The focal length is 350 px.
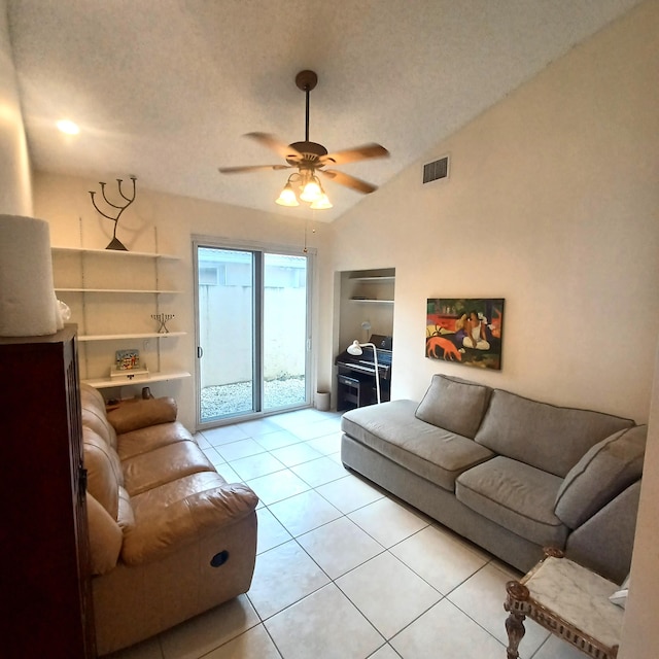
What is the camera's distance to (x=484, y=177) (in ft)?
9.96

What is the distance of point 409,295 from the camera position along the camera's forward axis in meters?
3.80

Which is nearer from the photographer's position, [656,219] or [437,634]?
[437,634]

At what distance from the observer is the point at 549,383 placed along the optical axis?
273 cm

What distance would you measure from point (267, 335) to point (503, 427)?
2977 millimetres

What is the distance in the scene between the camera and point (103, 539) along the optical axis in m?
1.41

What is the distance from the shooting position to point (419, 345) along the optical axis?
372 centimetres

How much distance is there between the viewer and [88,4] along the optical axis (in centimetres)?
181

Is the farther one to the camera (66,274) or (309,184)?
(66,274)

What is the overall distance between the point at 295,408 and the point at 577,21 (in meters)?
4.64

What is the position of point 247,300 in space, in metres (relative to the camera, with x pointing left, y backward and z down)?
(1.04, -4.42, -0.37)

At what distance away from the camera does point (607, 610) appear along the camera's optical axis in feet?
4.64

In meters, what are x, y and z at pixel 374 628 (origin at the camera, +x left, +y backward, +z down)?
(-0.23, -1.75, 1.51)

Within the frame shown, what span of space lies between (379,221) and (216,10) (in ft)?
8.35

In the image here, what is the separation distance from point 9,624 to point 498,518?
7.36 feet

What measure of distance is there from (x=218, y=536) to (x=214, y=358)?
9.08 ft

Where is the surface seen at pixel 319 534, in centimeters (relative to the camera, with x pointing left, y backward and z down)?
(7, -242, 143)

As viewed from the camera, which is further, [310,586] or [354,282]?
[354,282]

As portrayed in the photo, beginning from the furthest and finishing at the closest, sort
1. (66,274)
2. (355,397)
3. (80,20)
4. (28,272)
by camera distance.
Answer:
(355,397) > (66,274) > (80,20) > (28,272)

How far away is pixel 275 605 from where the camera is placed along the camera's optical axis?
187 centimetres

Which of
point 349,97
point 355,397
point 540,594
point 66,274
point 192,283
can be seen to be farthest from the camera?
point 355,397

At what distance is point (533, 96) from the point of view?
2.67m

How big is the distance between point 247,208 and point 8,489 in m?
3.89
